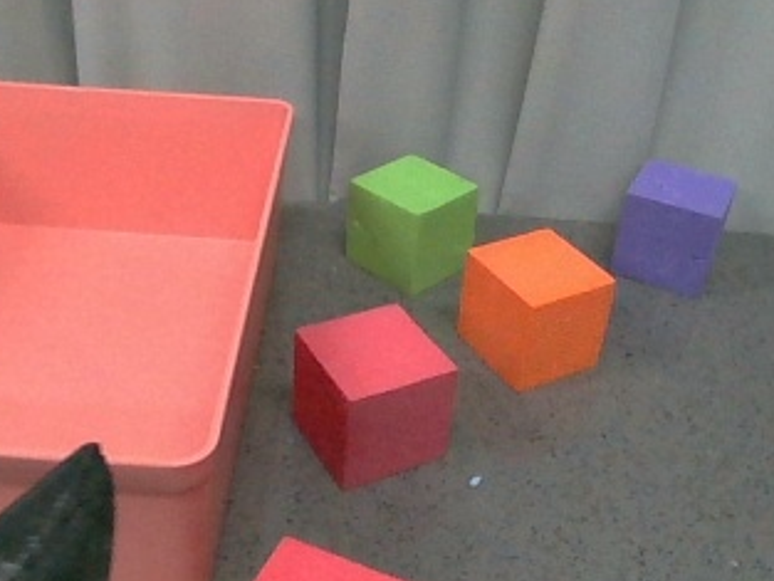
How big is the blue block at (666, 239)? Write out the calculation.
Real size: about 7.8 cm
Opposite edges: (653, 283), (689, 170)
Size in pixels = sqrt((689 - 653)^2 + (283 - 170)^2) = 119 px
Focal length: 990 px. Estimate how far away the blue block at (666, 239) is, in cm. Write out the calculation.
Distance = focal length * real size / size in pixels = 990 * 7.8 / 119 = 64.9 cm
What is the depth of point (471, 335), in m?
0.589
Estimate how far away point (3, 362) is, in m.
0.554
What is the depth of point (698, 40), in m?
0.668
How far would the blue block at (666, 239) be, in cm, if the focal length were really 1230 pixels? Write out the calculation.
Distance = focal length * real size / size in pixels = 1230 * 7.8 / 119 = 80.6 cm
